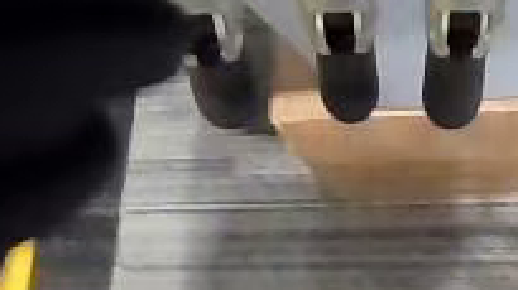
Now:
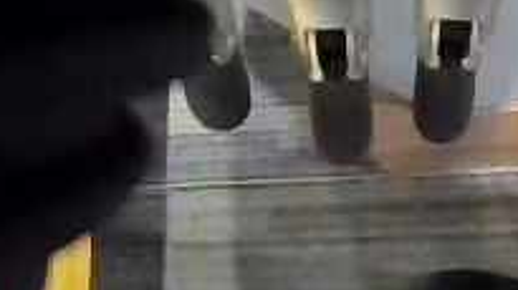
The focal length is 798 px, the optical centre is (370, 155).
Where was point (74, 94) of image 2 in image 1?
on the gripper
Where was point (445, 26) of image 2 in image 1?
on the gripper
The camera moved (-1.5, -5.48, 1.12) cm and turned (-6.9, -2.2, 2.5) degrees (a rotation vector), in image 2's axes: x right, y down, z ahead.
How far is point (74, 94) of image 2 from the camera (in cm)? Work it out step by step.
Match in image 1: it moves with the camera, so can't triangulate
Depth: about 6.1 cm
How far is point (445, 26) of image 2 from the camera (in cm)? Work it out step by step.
Match in image 1: it moves with the camera, so can't triangulate
Depth: about 16.6 cm
